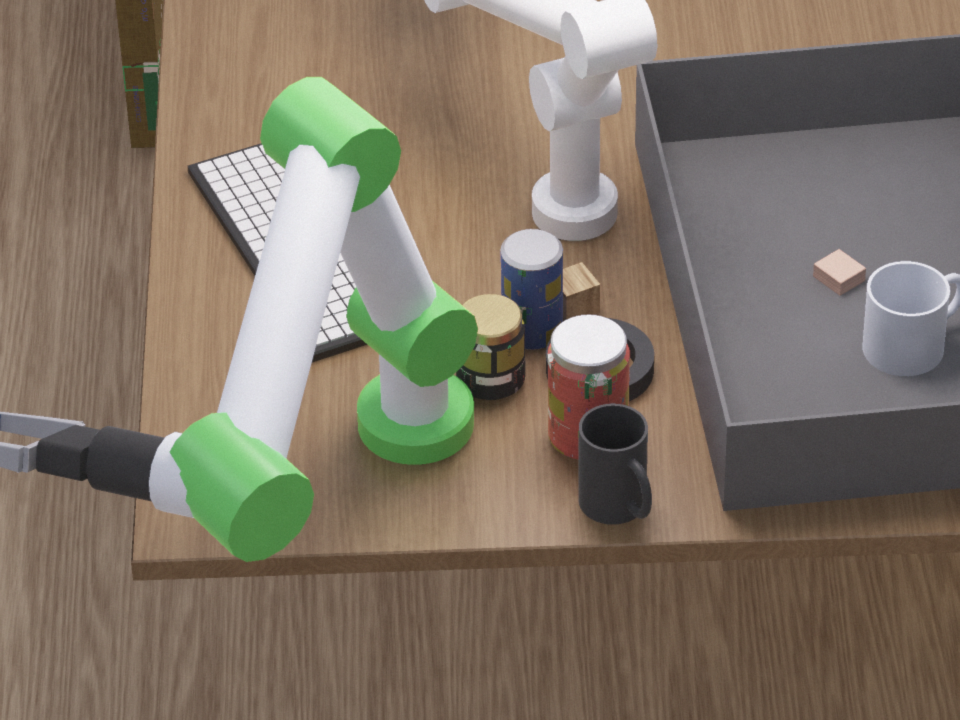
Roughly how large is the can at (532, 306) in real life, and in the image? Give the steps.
Real size ≈ 13.3 cm
Edges: (532, 229), (532, 349)
Size in pixels = 349 - 229 = 120 px
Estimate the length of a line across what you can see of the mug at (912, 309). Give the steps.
Real size ≈ 12.1 cm
Edges: (907, 375), (916, 262)
Size in pixels = sqrt((916 - 907)^2 + (375 - 262)^2) = 113 px
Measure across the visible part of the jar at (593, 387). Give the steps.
Real size ≈ 8.2 cm
Edges: (548, 387), (628, 387)
Size in pixels = 628 - 548 = 80 px
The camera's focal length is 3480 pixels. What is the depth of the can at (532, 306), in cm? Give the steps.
Distance from the camera = focal length * real size / size in pixels = 3480 * 13.3 / 120 = 385.7 cm
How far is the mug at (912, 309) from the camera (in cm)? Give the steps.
Distance from the camera = focal length * real size / size in pixels = 3480 * 12.1 / 113 = 372.6 cm
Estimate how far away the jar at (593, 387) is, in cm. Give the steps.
Distance from the camera = focal length * real size / size in pixels = 3480 * 8.2 / 80 = 356.7 cm
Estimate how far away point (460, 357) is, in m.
3.564
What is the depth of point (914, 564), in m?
4.385
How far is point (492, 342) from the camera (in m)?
3.633
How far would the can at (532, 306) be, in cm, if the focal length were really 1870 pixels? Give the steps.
Distance from the camera = focal length * real size / size in pixels = 1870 * 13.3 / 120 = 207.3 cm
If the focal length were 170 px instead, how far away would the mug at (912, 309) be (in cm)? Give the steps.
Distance from the camera = focal length * real size / size in pixels = 170 * 12.1 / 113 = 18.2 cm
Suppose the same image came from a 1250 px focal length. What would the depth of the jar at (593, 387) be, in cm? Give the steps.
Distance from the camera = focal length * real size / size in pixels = 1250 * 8.2 / 80 = 128.1 cm
